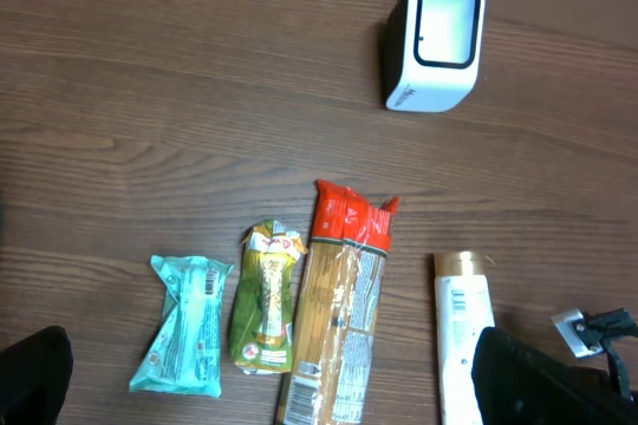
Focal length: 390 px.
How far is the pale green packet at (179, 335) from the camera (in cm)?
34.7
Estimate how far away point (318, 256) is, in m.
0.39
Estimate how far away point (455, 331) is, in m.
0.39
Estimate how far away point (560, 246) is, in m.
0.47
